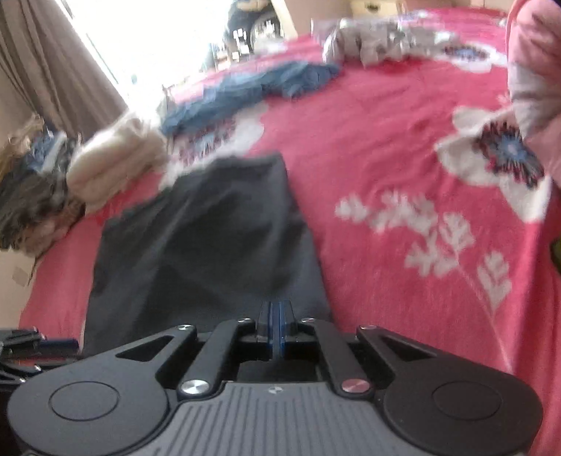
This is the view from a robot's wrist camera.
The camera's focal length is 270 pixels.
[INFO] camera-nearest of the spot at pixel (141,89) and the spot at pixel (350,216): spot at pixel (350,216)
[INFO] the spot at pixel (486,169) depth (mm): 227
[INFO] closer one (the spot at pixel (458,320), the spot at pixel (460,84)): spot at pixel (458,320)
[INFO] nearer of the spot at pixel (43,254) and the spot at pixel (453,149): spot at pixel (453,149)
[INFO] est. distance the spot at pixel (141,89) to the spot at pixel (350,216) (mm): 2215
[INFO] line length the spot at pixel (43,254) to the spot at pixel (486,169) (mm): 813
